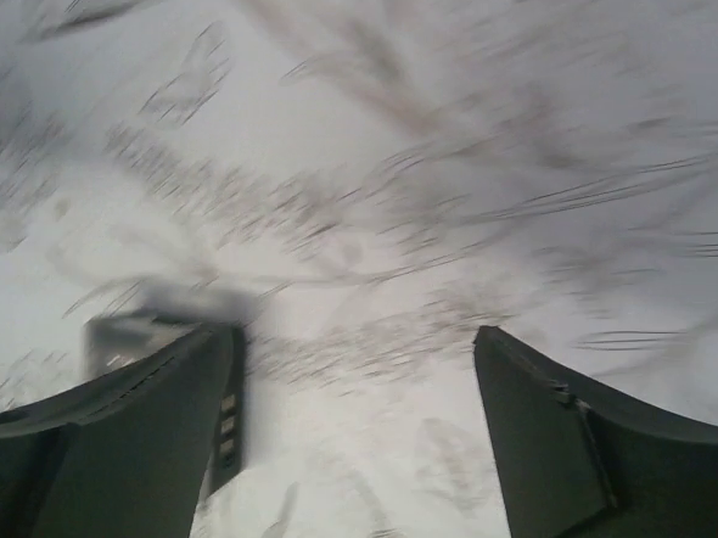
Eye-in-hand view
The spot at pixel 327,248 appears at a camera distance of 248 millimetres.
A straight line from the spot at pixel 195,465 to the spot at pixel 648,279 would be 187 millimetres long.
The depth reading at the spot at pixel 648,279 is 199 millimetres.
